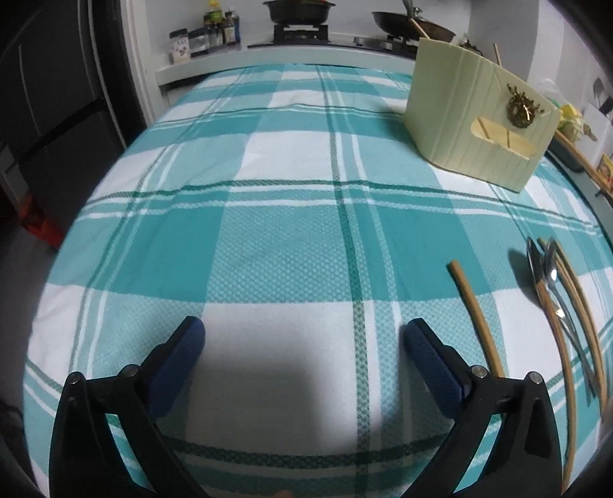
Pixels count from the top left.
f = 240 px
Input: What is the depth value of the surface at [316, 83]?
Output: ~13.6in
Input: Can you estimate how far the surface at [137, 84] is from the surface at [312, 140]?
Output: ~22.6in
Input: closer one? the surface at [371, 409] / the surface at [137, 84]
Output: the surface at [371, 409]
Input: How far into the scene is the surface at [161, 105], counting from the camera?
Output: ~18.8in
